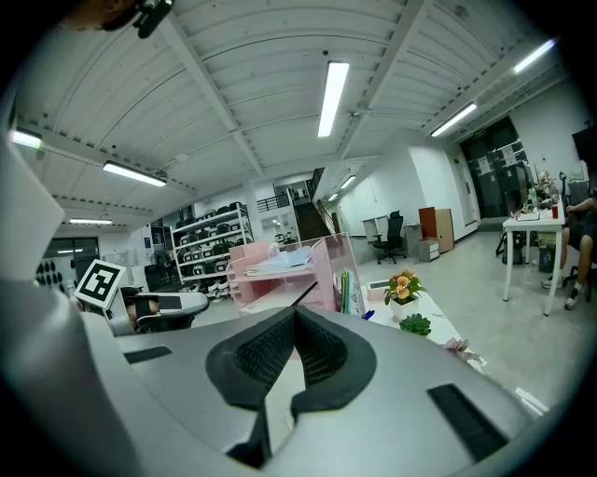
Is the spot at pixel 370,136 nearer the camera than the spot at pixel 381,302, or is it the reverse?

The spot at pixel 381,302 sits closer.

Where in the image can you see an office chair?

394,232

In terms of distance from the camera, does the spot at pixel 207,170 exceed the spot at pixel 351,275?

yes

